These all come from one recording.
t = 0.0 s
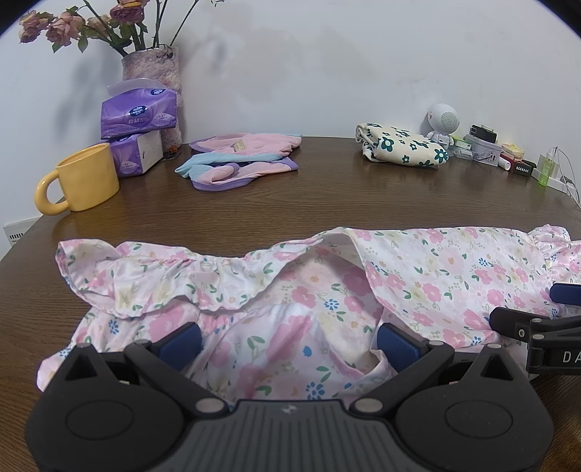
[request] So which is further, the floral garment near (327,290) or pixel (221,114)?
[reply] pixel (221,114)
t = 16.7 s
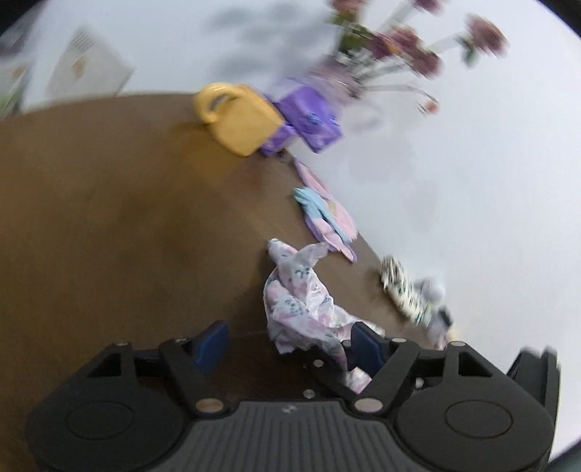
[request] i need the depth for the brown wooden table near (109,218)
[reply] 14.5 cm
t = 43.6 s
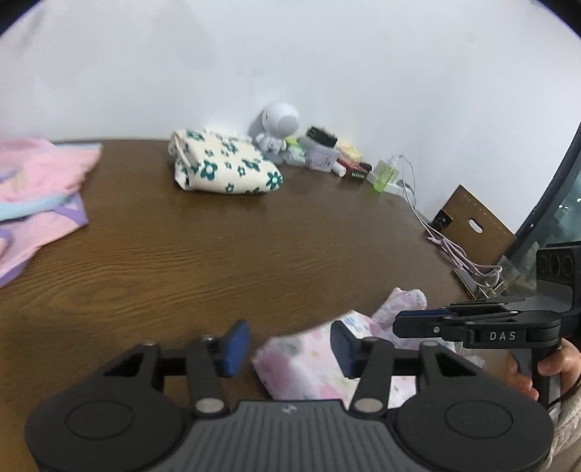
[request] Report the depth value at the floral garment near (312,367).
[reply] 17.0 cm
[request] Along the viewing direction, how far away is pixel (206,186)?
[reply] 33.1 cm
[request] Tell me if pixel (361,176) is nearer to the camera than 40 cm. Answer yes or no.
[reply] no
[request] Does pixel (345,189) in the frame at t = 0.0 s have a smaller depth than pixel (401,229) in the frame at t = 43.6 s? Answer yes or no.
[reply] yes
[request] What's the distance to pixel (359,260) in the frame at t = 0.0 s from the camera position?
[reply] 18.4 cm
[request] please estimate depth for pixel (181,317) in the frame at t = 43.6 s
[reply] 19.9 cm
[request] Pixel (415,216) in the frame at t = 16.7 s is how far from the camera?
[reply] 72.8 cm
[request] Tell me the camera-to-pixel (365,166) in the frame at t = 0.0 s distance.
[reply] 41.3 cm
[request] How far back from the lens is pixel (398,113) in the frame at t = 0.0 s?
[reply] 56.3 cm
